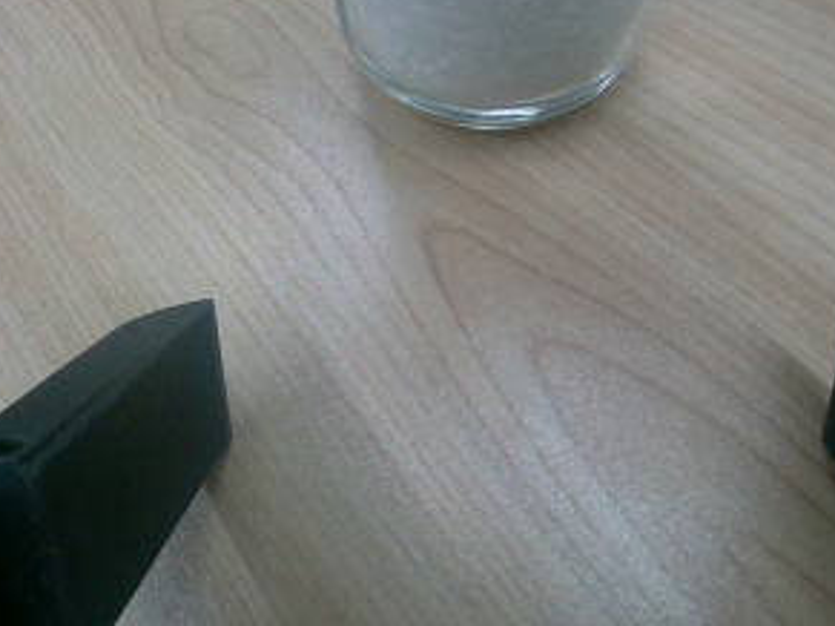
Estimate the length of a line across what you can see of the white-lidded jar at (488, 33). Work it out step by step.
Physical span ≈ 4.5 cm
Edges: (345, 33), (632, 33)
Apparent span = 632 - 345 = 287 px
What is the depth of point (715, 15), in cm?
12.5
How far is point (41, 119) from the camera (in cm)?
11.4
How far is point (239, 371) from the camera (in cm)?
9.2
